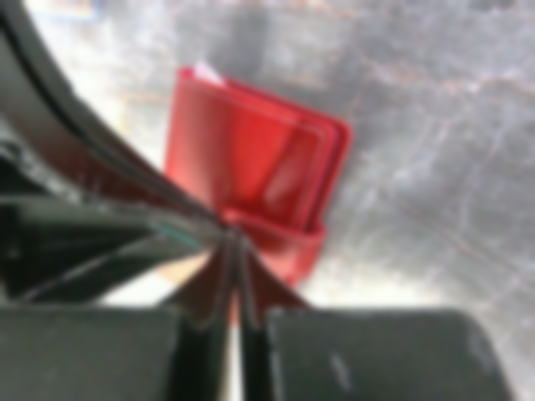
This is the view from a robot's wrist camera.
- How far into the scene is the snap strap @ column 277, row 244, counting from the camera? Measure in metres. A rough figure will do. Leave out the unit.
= 0.15
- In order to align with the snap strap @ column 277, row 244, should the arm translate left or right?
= right
